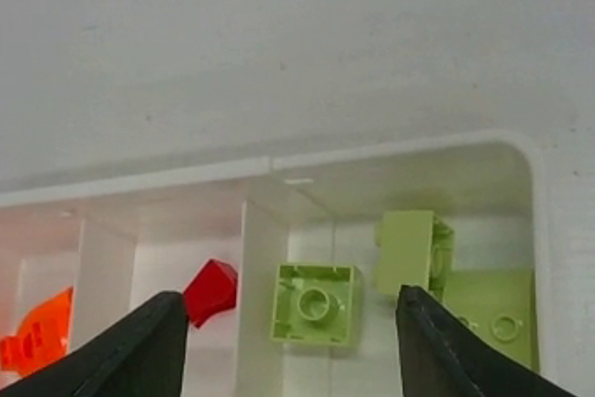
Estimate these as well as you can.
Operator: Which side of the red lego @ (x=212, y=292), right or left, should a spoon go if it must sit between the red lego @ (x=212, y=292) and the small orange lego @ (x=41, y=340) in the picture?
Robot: left
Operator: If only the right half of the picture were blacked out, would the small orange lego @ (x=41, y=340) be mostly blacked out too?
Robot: no
